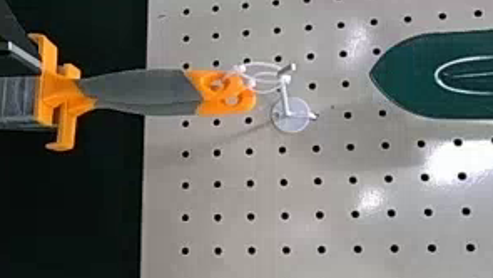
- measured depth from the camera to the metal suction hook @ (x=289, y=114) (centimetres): 31.7
